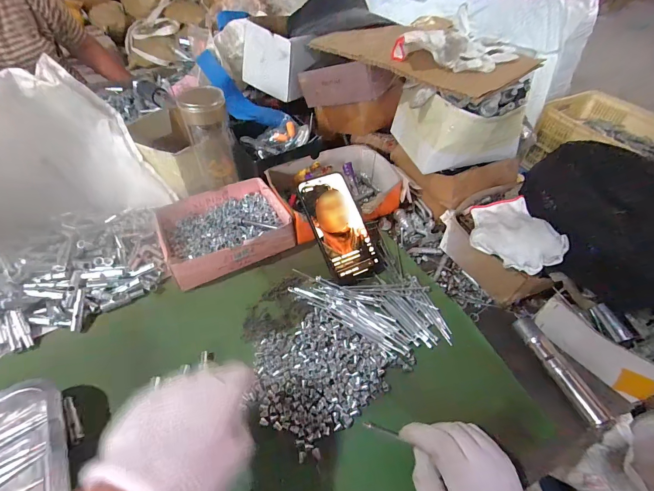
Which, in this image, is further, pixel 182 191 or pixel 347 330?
pixel 182 191

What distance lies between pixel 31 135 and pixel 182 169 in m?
0.213

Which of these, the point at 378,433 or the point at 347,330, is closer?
the point at 378,433

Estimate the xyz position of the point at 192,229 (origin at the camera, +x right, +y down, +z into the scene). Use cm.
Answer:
(-20.9, -2.5, 50.7)

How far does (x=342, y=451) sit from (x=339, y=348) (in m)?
0.106

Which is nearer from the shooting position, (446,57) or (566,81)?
(446,57)

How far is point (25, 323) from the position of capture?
404 mm

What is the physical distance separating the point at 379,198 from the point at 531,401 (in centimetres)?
31.0

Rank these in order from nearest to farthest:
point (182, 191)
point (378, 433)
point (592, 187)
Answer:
point (378, 433) → point (592, 187) → point (182, 191)

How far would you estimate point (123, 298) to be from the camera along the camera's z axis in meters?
0.434

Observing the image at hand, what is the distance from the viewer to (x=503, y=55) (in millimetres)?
437

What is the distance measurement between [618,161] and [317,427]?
1.445 ft

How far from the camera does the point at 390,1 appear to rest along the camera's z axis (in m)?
1.187

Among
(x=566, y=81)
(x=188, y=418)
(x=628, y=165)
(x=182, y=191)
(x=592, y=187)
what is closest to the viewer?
(x=188, y=418)

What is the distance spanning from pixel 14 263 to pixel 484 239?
0.615 meters

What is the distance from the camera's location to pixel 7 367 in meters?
0.381

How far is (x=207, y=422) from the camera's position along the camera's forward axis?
8.82 inches

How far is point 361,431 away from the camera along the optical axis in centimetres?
32.4

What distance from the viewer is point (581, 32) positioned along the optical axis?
4.122 ft

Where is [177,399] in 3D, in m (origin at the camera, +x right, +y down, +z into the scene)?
(-0.105, 0.107, 0.228)

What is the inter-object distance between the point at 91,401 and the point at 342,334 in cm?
28.4

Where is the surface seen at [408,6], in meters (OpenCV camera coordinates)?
(0.290, -0.846, 1.157)

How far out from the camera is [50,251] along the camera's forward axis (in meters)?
0.464
